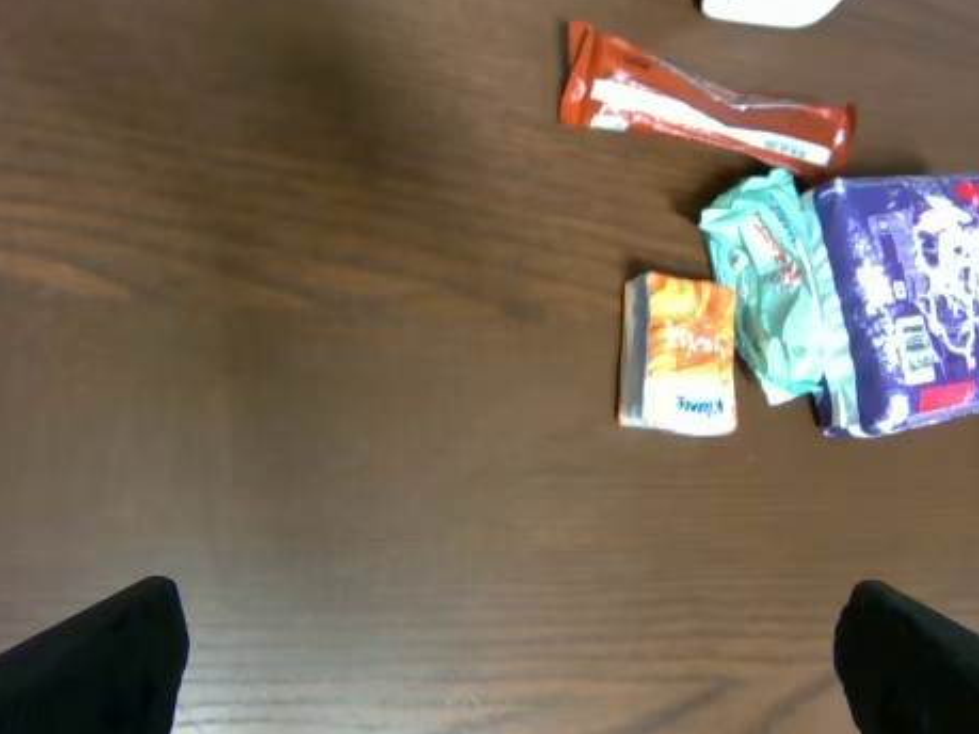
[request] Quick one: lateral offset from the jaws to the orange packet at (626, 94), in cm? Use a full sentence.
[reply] The arm's lateral step to align the jaws with the orange packet at (626, 94) is 5.7 cm right.
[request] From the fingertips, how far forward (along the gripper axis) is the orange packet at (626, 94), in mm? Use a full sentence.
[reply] Ignoring sideways offset, the orange packet at (626, 94) is ahead of the fingertips along the gripper's axis by 303 mm.
